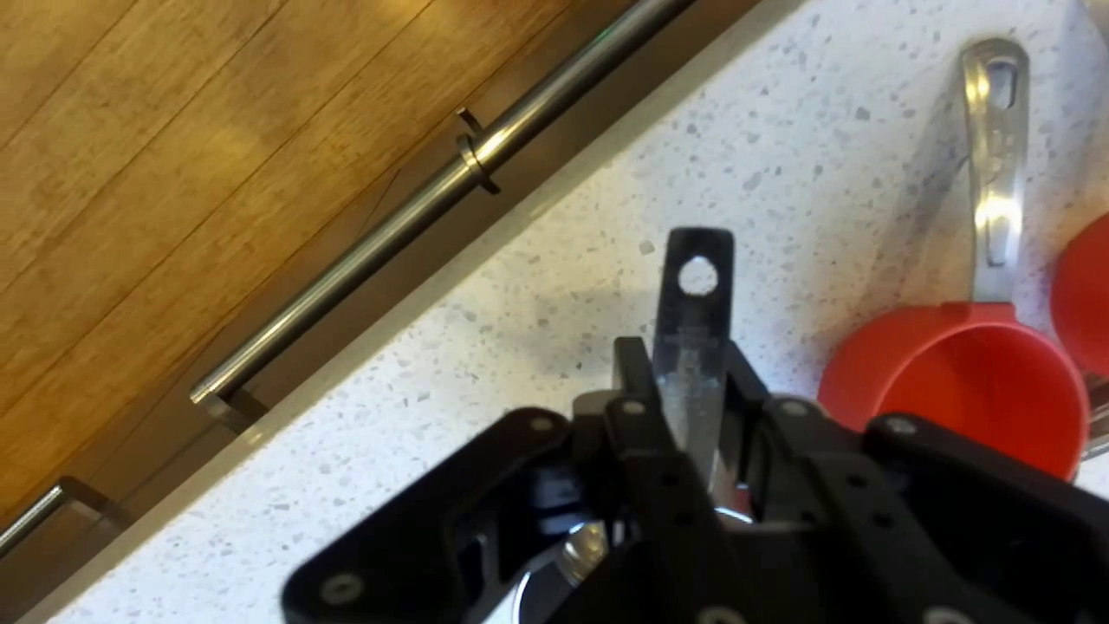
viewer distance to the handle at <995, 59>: 0.185 metres
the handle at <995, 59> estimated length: 0.077 metres
